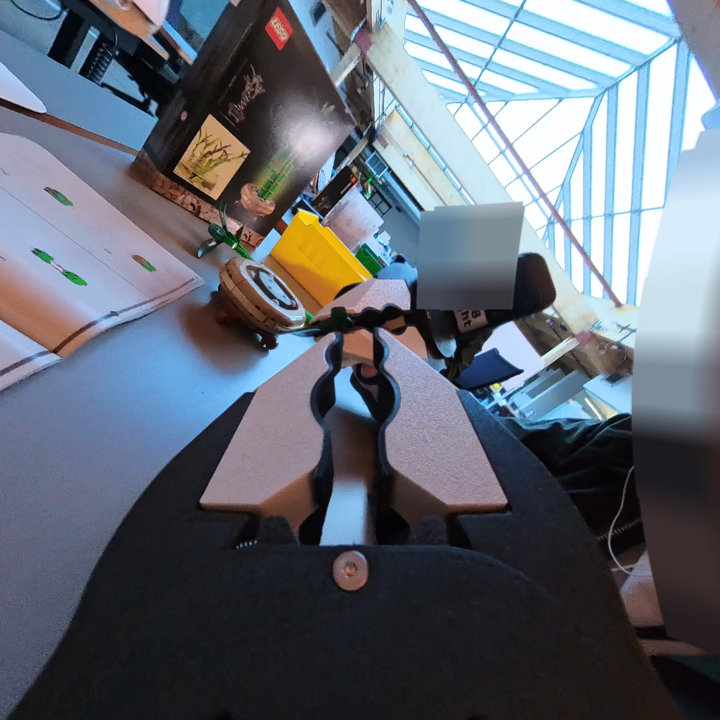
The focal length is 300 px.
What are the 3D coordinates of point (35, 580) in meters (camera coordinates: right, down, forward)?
(-0.118, 0.080, 0.109)

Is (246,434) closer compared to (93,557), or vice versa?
(246,434)

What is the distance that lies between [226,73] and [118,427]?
405 mm

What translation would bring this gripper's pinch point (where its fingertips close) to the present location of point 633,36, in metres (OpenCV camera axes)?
(3.490, -4.100, 3.695)

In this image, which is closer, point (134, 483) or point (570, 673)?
point (570, 673)

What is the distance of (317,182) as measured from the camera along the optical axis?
4.206 feet

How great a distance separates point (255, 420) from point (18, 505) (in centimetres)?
11.7

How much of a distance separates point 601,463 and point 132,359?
48.9 cm

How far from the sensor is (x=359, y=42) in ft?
16.25

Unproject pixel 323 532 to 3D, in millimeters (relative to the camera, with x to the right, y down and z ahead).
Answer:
(-27, 130, 228)

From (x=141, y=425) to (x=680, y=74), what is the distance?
643.5cm

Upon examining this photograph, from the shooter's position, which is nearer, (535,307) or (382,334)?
(382,334)

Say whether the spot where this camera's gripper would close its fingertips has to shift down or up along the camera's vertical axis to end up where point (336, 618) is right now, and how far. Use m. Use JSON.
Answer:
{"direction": "down", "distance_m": 0.053}

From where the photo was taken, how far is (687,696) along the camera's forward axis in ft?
0.69

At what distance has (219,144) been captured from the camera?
0.39m

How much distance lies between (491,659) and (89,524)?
0.540 ft

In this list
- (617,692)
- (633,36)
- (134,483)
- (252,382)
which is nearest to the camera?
(617,692)

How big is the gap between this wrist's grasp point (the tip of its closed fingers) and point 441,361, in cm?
11.8

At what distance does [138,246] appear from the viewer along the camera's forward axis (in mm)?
288

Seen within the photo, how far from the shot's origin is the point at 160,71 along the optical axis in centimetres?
211.5

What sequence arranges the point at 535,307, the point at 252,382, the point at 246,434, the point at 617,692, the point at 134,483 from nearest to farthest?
the point at 617,692 → the point at 246,434 → the point at 134,483 → the point at 535,307 → the point at 252,382

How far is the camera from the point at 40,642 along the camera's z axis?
0.10 metres

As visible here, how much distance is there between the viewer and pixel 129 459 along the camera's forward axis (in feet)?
0.52

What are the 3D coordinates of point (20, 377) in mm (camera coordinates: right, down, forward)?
(-160, 8, 142)

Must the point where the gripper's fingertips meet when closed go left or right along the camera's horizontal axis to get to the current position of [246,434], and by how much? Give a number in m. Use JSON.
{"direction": "left", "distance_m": 0.030}

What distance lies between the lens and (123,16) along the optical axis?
29.2cm

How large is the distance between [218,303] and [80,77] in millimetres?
468
